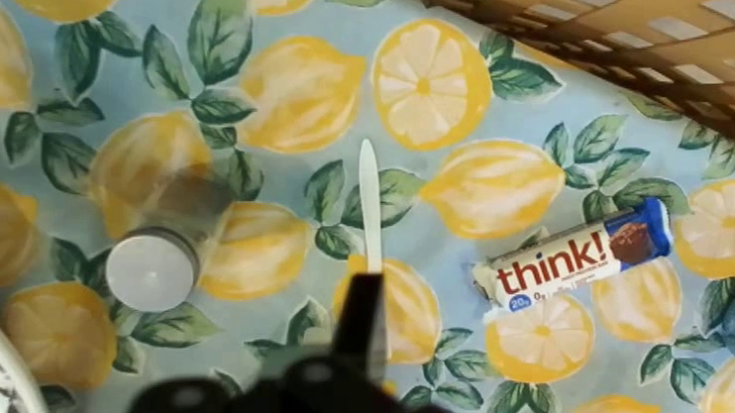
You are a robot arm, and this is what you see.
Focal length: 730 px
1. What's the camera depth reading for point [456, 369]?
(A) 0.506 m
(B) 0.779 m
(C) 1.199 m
(A) 0.506 m
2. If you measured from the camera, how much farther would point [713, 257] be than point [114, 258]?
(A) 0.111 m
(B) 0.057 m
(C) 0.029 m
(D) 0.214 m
(A) 0.111 m
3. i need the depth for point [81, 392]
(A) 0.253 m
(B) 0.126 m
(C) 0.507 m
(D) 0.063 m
(C) 0.507 m
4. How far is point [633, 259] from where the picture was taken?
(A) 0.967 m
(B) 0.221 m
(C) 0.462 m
(C) 0.462 m
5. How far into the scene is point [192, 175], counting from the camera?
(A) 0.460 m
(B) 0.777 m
(A) 0.460 m
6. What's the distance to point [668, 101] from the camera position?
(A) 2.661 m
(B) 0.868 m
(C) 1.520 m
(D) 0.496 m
(D) 0.496 m
